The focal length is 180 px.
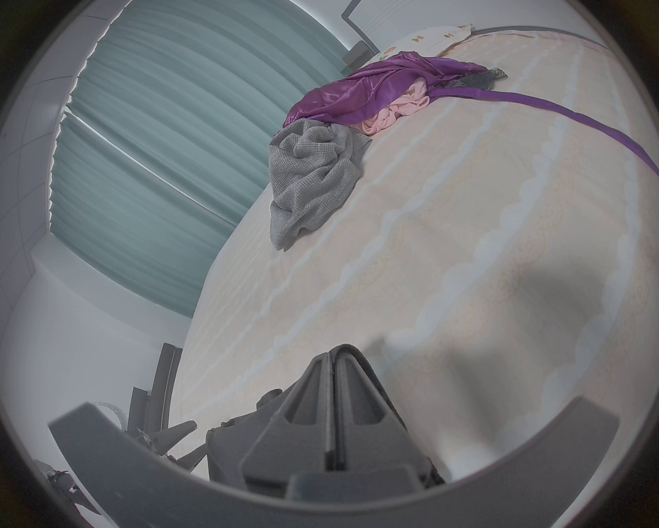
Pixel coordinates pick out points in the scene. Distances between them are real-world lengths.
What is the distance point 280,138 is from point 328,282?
8.84 inches

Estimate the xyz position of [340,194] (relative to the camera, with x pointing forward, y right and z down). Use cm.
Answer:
(21.8, 1.5, -9.0)

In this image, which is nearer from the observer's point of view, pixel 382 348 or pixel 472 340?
pixel 472 340

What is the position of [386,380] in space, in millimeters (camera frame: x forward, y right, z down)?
(92, 35, 69)

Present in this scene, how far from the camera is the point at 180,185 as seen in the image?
1.12 meters

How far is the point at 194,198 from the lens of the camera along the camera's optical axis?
1225 millimetres

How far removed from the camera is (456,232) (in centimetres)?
10.3

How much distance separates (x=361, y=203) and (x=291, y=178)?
10.6 centimetres

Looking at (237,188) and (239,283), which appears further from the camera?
(237,188)

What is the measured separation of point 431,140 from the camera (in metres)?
0.16

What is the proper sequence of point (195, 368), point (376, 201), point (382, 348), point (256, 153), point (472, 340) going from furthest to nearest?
point (256, 153) → point (195, 368) → point (376, 201) → point (382, 348) → point (472, 340)

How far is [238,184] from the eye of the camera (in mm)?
1274

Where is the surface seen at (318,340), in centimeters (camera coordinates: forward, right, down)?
(14.5, -0.9, 6.5)

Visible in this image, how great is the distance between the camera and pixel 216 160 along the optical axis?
1106mm

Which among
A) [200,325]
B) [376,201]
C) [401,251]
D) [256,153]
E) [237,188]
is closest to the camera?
[401,251]

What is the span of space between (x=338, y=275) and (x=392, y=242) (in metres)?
0.06

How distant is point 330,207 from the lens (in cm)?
21.9

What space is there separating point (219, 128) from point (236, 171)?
361 mm

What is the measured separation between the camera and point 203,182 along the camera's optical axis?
1171 mm

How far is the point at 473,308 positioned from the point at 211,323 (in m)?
0.58

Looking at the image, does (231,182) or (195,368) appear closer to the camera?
(195,368)

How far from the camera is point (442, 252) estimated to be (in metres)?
0.10
